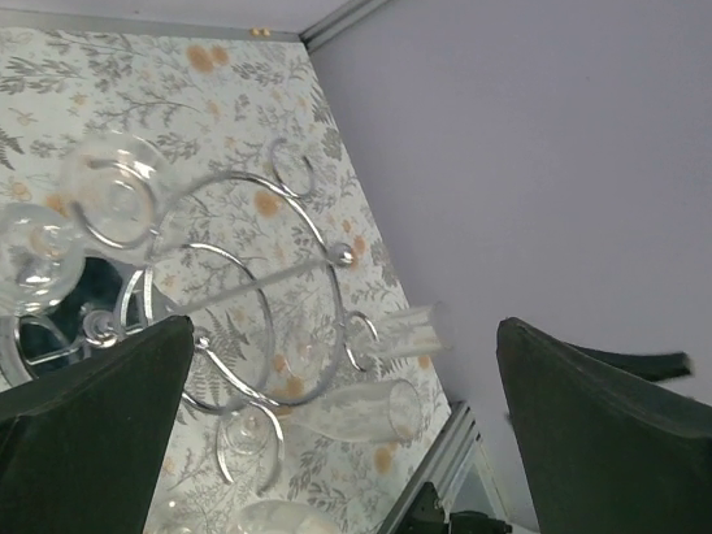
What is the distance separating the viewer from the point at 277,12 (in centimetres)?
74.7

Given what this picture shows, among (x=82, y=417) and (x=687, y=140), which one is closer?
(x=82, y=417)

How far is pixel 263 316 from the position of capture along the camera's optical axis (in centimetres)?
62.5

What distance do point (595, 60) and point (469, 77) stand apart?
0.591 ft

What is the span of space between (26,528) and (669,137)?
801 millimetres

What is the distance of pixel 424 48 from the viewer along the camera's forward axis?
80.3cm

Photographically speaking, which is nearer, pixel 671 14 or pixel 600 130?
pixel 671 14

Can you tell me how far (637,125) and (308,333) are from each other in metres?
0.538

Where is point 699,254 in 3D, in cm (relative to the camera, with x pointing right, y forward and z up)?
(48.5, 70.6, 1.8)

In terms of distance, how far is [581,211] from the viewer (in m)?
0.765

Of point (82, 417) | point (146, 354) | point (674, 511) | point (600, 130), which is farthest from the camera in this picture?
point (600, 130)

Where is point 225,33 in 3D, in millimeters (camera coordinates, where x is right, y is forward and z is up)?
(-183, 698, 328)

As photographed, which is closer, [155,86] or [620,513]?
[620,513]

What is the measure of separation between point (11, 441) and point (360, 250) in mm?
764

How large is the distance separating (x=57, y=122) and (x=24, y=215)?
0.222 meters

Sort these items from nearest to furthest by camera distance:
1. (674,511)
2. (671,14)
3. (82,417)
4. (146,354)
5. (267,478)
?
(674,511) → (82,417) → (146,354) → (267,478) → (671,14)

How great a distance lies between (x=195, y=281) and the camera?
557mm

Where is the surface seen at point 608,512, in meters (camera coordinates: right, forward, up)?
(0.043, 0.085, -0.042)

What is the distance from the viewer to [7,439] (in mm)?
70

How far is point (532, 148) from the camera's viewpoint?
77.2 centimetres

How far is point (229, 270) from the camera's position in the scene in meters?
0.599

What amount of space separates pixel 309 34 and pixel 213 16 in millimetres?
239

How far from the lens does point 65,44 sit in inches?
19.67
